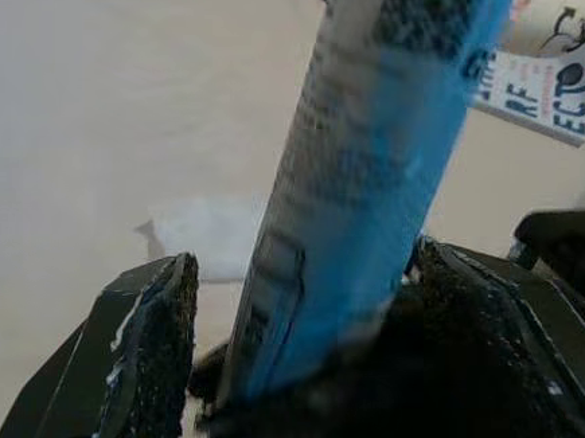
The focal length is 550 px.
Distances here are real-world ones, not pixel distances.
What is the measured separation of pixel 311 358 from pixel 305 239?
0.023 metres

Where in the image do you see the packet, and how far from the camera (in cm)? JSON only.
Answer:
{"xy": [386, 121], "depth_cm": 7.1}

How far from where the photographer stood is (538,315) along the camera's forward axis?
75mm

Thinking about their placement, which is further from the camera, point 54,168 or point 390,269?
point 54,168

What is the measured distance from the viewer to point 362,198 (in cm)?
7.6

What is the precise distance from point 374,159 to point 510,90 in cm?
73.3

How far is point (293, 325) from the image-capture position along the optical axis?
8.8cm

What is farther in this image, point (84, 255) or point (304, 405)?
point (84, 255)

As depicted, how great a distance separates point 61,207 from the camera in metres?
0.335

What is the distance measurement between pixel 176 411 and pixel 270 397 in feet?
0.058

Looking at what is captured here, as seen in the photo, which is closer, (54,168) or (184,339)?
(184,339)

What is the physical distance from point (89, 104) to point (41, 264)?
18.8 centimetres

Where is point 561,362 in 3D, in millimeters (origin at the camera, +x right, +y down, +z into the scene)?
(33, 17, 68)

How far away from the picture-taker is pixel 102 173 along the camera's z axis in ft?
1.222

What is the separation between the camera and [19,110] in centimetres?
40.4

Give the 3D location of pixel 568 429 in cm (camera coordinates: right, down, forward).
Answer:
(3.1, 2.4, 6.4)

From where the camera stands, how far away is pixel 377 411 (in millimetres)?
96

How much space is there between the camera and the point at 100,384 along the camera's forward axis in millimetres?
65
